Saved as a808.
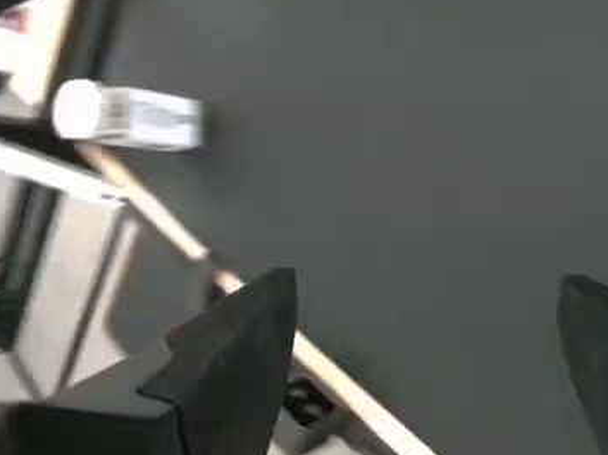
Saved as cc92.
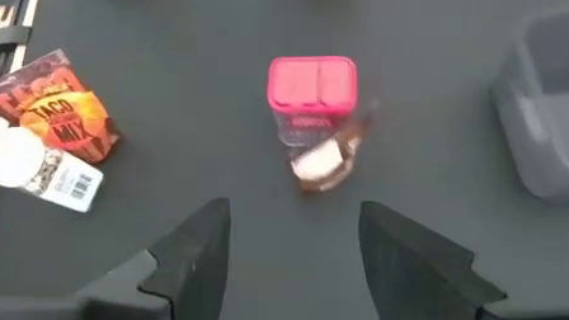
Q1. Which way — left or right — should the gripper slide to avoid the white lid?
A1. Right.

